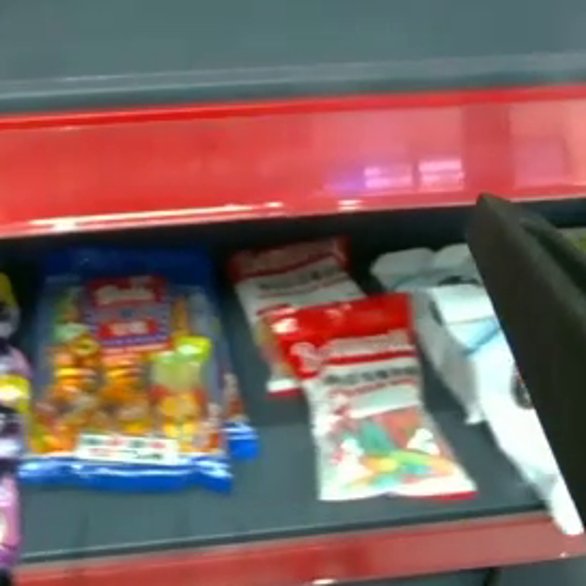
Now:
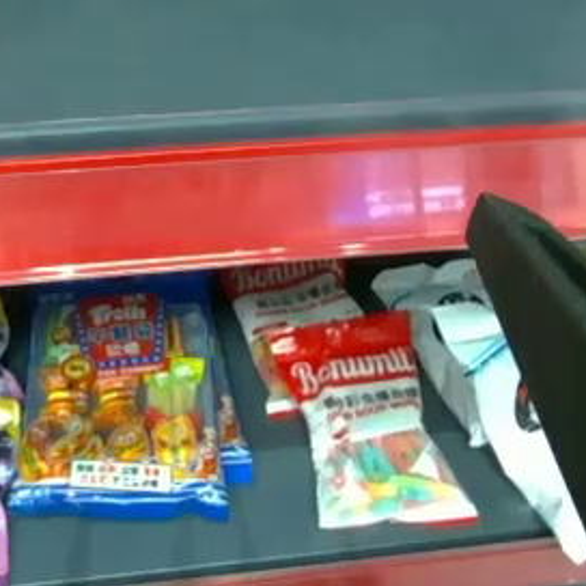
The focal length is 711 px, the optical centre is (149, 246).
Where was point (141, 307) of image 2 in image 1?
[146, 288]
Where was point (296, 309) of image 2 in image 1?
[298, 291]
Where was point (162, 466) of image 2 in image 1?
[167, 440]
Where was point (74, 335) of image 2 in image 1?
[81, 315]
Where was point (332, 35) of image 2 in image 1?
[336, 7]
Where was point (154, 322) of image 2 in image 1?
[159, 302]
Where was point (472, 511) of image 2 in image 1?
[470, 486]
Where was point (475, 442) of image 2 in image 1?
[472, 419]
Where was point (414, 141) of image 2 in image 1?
[414, 101]
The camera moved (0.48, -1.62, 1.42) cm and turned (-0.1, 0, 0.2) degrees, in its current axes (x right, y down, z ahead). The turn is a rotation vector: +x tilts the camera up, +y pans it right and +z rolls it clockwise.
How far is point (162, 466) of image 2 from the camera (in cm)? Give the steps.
Match in image 1: (167, 440)
Lens distortion: small
With the camera's turn undone = (167, 440) rotated by (0.1, 0, -0.2) degrees = (168, 439)
Shift in y = 439 - 466 = -27 px
Pixels from centre = 439 - 246 = 193 px
Depth = (focal length * move down - pixels from centre * move ahead) / shift = (711 * (-1.62) - 193 * 1.42) / (-27) = (-1151.82 - 274.06) / (-27) = -1425.88 / (-27) = 52.8 cm
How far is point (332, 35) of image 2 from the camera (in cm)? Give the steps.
Match in image 1: (336, 7)
Lens distortion: small
With the camera's turn undone = (336, 7) rotated by (0.1, 0, -0.2) degrees = (335, 5)
Shift in y = 5 - 35 = -30 px
Pixels from centre = 5 - 246 = -241 px
Depth = (focal length * move down - pixels from centre * move ahead) / shift = (711 * (-1.62) - (-241) * 1.42) / (-30) = (-1151.82 - (-342.22)) / (-30) = -809.6 / (-30) = 27.0 cm
